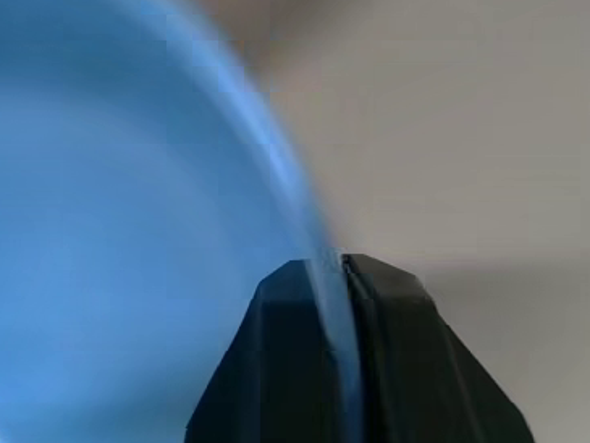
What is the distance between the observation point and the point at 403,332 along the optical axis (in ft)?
0.24

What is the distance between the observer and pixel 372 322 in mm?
74

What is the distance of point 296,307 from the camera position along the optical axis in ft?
0.24

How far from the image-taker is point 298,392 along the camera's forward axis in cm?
6.5

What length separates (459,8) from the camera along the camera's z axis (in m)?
0.14

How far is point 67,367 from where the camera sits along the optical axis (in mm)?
126

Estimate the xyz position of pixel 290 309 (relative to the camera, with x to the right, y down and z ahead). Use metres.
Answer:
(-0.001, 0.010, 0.074)

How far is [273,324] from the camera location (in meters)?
0.07

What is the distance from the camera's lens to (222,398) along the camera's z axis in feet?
0.22

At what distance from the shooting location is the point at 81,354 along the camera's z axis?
124 millimetres
